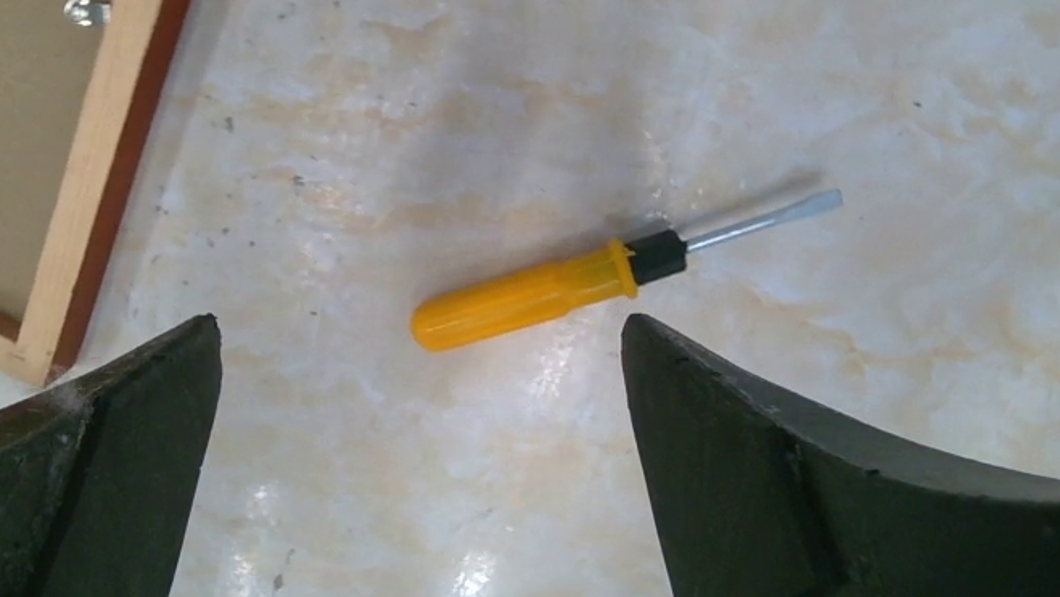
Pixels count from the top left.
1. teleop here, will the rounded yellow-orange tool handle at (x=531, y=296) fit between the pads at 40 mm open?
yes
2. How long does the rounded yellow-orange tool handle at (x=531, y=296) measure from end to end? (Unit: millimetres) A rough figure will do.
Probably 72 mm.
